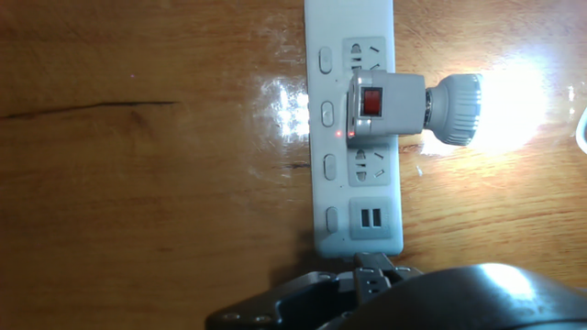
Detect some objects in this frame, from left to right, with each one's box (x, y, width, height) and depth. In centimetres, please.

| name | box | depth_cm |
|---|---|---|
| white power strip | [305, 0, 99, 258] | 32.9 |
| white plug adapter | [347, 71, 79, 74] | 26.6 |
| white round object | [425, 74, 57, 72] | 26.8 |
| lit light bulb | [470, 62, 78, 91] | 35.7 |

